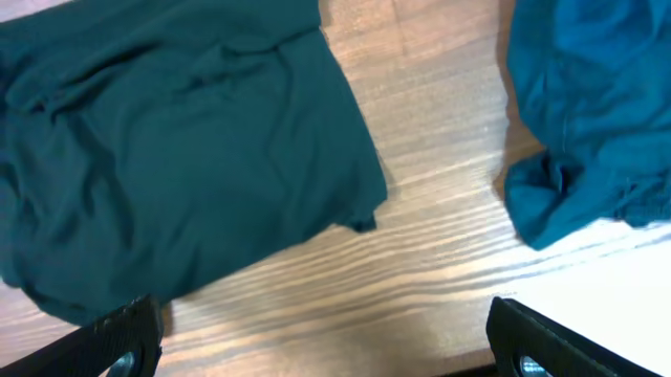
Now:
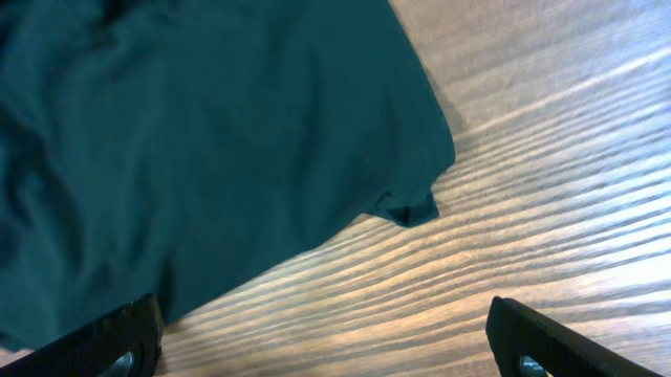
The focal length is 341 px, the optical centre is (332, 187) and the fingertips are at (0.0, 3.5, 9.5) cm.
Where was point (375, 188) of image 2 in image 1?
[343, 209]
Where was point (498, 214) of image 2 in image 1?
[409, 230]
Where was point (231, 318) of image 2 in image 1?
[235, 291]
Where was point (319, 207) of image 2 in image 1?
[307, 218]
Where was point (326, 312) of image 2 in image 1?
[302, 287]
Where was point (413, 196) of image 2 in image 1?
[364, 215]
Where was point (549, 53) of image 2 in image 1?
[438, 150]
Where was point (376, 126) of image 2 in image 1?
[347, 174]
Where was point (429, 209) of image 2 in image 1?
[372, 224]
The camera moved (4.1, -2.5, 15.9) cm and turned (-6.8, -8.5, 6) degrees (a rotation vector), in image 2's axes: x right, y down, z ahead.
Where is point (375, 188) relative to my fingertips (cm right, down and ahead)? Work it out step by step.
Same point in image 1: (343, 209)
Lens distortion: small
Corrected for the turn = (343, 209) rotated by (6.8, 8.5, -6) degrees = (394, 165)
Parallax in y = 165 - 188 = -23 px
Pixels from centre = 165 - 187 = -22 px
Depth = (focal length × move down - pixels from centre × move ahead) / parallax = (341 × (-2.5) - (-22) × 15.9) / (-23) = (-852.5 - (-349.8)) / (-23) = -502.7 / (-23) = 21.9 cm
Right of the camera = (x - centre x) × depth / focal length = (375 - 332) × 21.9 / 341 = 2.8 cm
Down from the camera = (y - centre y) × depth / focal length = (188 - 187) × 21.9 / 341 = 0.1 cm
From the fingertips = (right, down, depth) - fingertips = (2.8, 0.1, 21.9) - (0.0, 3.5, 9.5) = (2.8, -3.4, 12.4) cm
If I closed now, would that point be between the fingertips? no
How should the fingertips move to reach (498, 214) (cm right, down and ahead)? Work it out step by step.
Same point in image 1: (409, 230)
Lens distortion: small
Corrected for the turn = (409, 230) rotated by (6.8, 8.5, -6) degrees = (466, 179)
Parallax in y = 179 - 214 = -35 px
Pixels from centre = 179 - 187 = -8 px
Depth = (focal length × move down - pixels from centre × move ahead) / parallax = (341 × (-2.5) - (-8) × 15.9) / (-35) = (-852.5 - (-127.2)) / (-35) = -725.3 / (-35) = 20.7 cm
Right of the camera = (x - centre x) × depth / focal length = (498 - 332) × 20.7 / 341 = 10.1 cm
Down from the camera = (y - centre y) × depth / focal length = (214 - 187) × 20.7 / 341 = 1.6 cm
From the fingertips = (right, down, depth) - fingertips = (10.1, 1.6, 20.7) - (0.0, 3.5, 9.5) = (10.1, -1.9, 11.2) cm
If I closed now, would that point be between the fingertips? no
